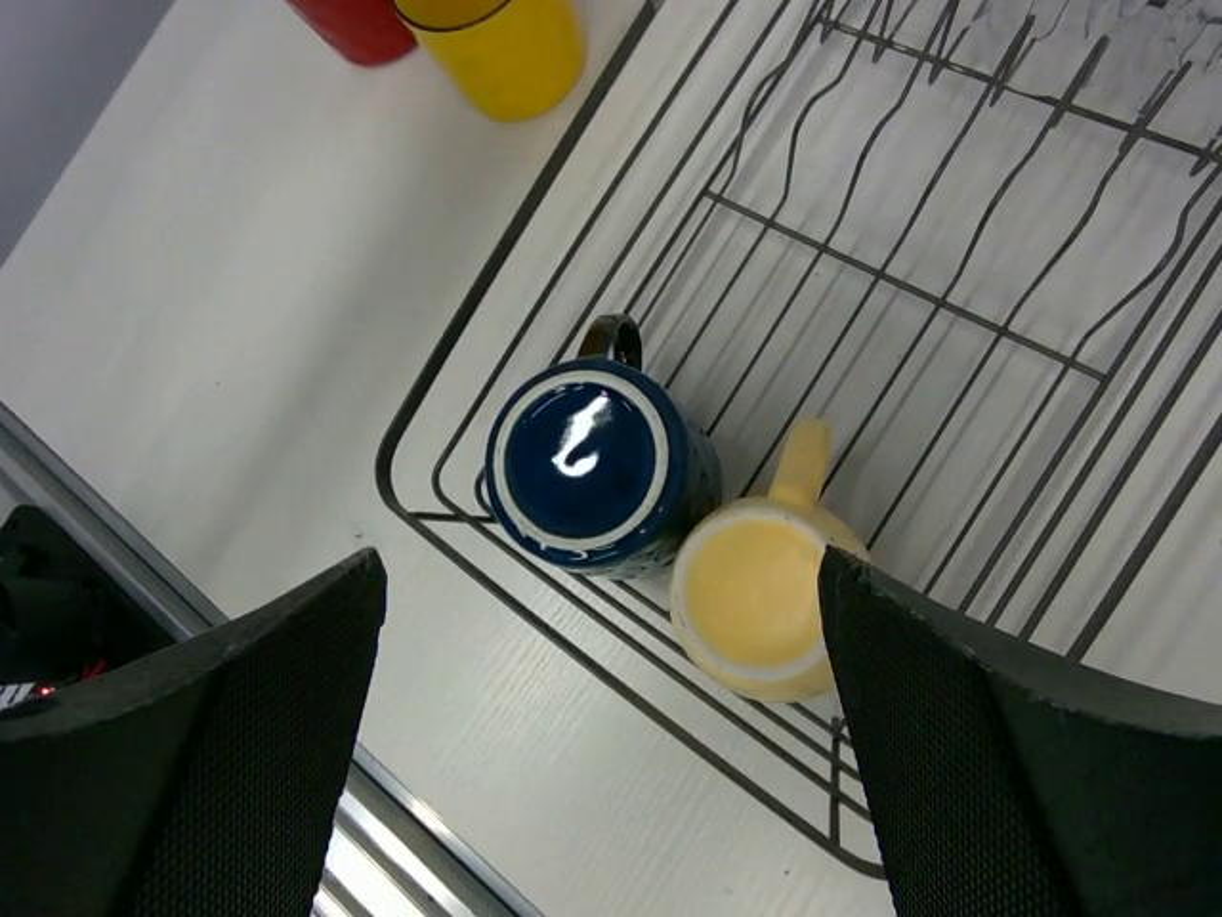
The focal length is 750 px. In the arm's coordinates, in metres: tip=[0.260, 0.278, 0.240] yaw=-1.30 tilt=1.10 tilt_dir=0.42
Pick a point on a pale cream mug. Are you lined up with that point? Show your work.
Pale cream mug: pixel (760, 589)
Spot straight below the gripper: (687, 585)
Error right in the picture ≈ 0.023 m
Error up in the picture ≈ -0.001 m
Picture right, in the arm's axes = (cos(yaw), sin(yaw)) = (cos(-1.30), sin(-1.30)) = (0.267, -0.964)
Picture up, in the arm's axes = (-sin(yaw), cos(yaw)) = (0.964, 0.267)
Move = error right × picture right + error up × picture up = 0.023 × (0.267, -0.964) + (-0.001) × (0.964, 0.267) = (0.005, -0.022) m
Goal = tip + move = (0.260, 0.278) + (0.005, -0.022) = (0.265, 0.256) m
Length of the move = √(0.005² + (-0.022)²) = 0.023 m
Lined up (within 0.02 m)? 0.023 ≥ 0.02, so no
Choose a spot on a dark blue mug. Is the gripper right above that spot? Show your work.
Dark blue mug: pixel (579, 465)
Spot straight below the gripper: (687, 585)
Error right in the picture ≈ -0.044 m
Error up in the picture ≈ 0.047 m
Picture right, in the arm's axes = (cos(yaw), sin(yaw)) = (cos(-1.30), sin(-1.30)) = (0.267, -0.964)
Picture up, in the arm's axes = (-sin(yaw), cos(yaw)) = (0.964, 0.267)
Move = error right × picture right + error up × picture up = -0.044 × (0.267, -0.964) + 0.047 × (0.964, 0.267) = (0.034, 0.055) m
Goal = tip + move = (0.260, 0.278) + (0.034, 0.055) = (0.294, 0.333) m
Length of the move = √(0.034² + 0.055²) = 0.065 m
Lined up (within 0.02 m)? 0.065 ≥ 0.02, so no
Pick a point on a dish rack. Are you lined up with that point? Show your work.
Dish rack: pixel (898, 287)
Spot straight below the gripper: (687, 585)
Error right in the picture ≈ 0.088 m
Error up in the picture ≈ 0.149 m
Picture right, in the arm's axes = (cos(yaw), sin(yaw)) = (cos(-1.30), sin(-1.30)) = (0.267, -0.964)
Picture up, in the arm's axes = (-sin(yaw), cos(yaw)) = (0.964, 0.267)
Move = error right × picture right + error up × picture up = 0.088 × (0.267, -0.964) + 0.149 × (0.964, 0.267) = (0.167, -0.045) m
Goal = tip + move = (0.260, 0.278) + (0.167, -0.045) = (0.427, 0.233) m
Length of the move = √(0.167² + (-0.045)²) = 0.173 m
Lined up (within 0.02 m)? 0.173 ≥ 0.02, so no
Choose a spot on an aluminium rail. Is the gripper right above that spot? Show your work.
Aluminium rail: pixel (382, 841)
Spot straight below the gripper: (687, 585)
Error right in the picture ≈ -0.190 m
Error up in the picture ≈ -0.127 m
Picture right, in the arm's axes = (cos(yaw), sin(yaw)) = (cos(-1.30), sin(-1.30)) = (0.267, -0.964)
Picture up, in the arm's axes = (-sin(yaw), cos(yaw)) = (0.964, 0.267)
Move = error right × picture right + error up × picture up = -0.190 × (0.267, -0.964) + (-0.127) × (0.964, 0.267) = (-0.173, 0.149) m
Goal = tip + move = (0.260, 0.278) + (-0.173, 0.149) = (0.087, 0.427) m
Length of the move = √((-0.173)² + 0.149²) = 0.228 m
Lined up (within 0.02 m)? 0.228 ≥ 0.02, so no
